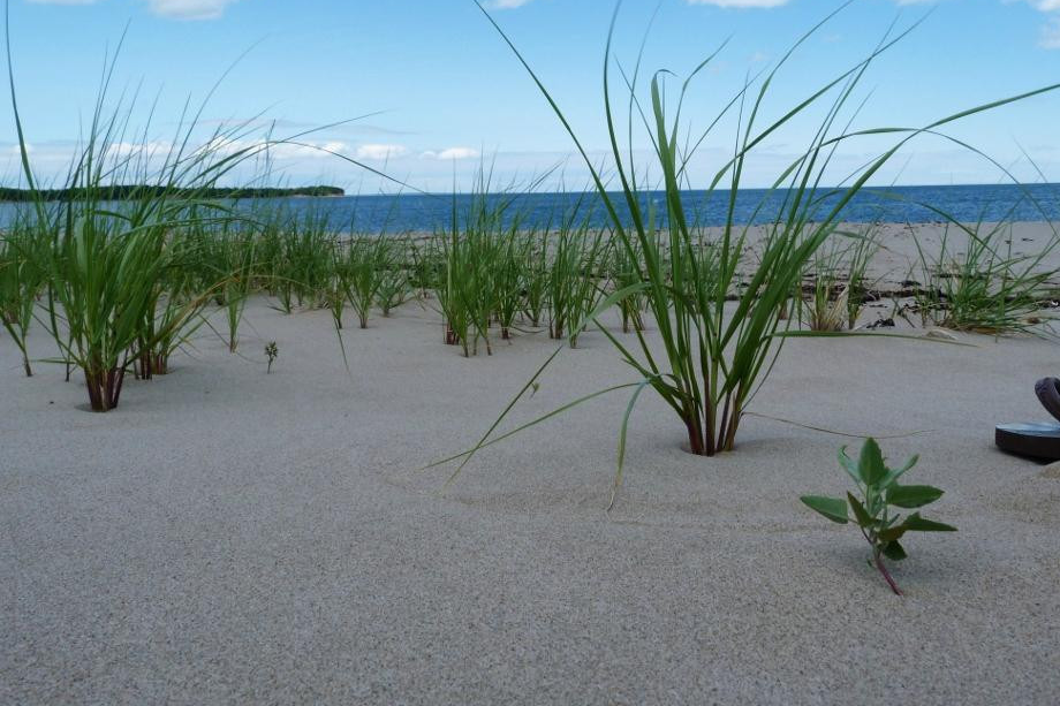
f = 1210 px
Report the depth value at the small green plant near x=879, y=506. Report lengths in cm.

68.3

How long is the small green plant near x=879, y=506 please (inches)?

3.5

